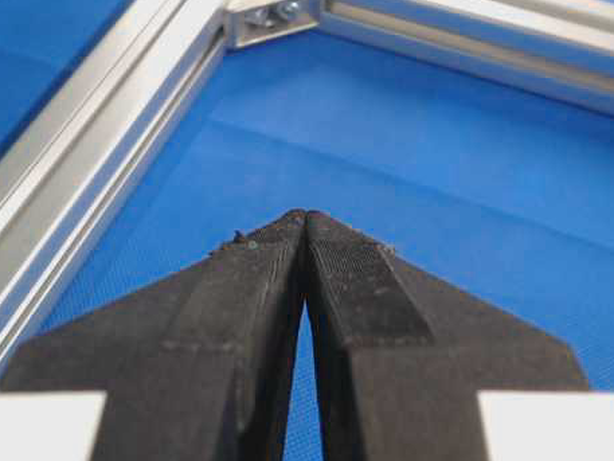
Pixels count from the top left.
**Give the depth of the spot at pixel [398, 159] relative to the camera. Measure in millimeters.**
300 mm

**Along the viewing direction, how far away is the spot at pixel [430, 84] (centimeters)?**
32.4 cm

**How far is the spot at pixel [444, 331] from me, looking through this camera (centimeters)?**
8.5 cm

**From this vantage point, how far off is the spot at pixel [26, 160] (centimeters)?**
26.6 cm

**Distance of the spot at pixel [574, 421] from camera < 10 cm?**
yes

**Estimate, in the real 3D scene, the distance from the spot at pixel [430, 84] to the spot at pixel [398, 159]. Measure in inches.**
1.7 in

